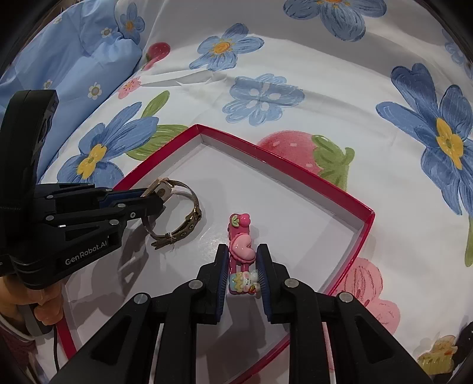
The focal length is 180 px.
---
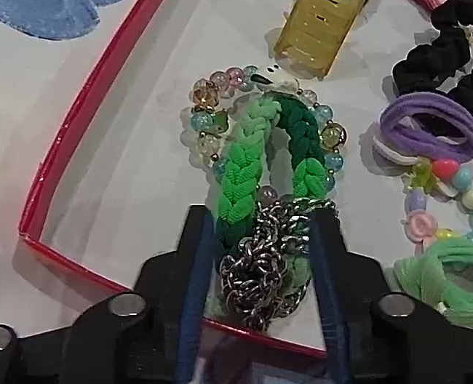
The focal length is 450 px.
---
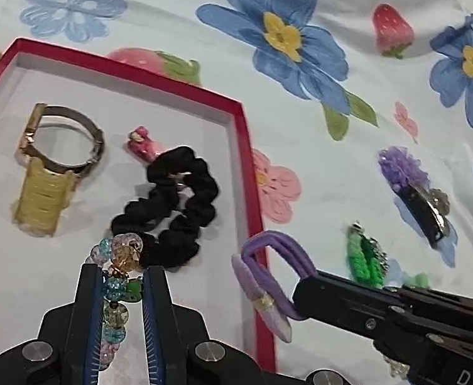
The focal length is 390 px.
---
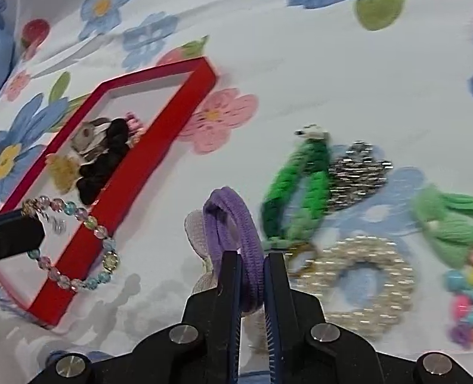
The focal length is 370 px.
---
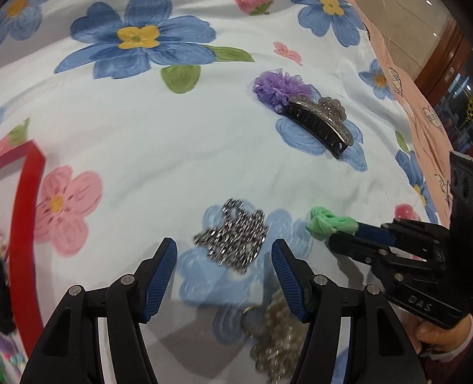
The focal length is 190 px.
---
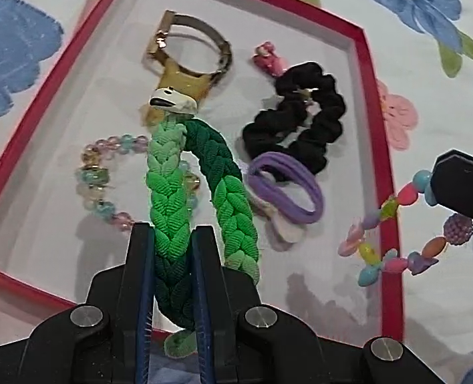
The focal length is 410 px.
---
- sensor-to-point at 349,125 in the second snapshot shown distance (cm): 19
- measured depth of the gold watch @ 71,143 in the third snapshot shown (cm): 26
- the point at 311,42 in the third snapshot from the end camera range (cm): 32
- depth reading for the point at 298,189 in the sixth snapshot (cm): 25
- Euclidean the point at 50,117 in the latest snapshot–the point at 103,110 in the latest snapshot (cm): 3
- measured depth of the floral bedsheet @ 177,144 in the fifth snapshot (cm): 15
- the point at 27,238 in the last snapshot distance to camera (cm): 18
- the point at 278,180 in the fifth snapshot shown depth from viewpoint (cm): 17
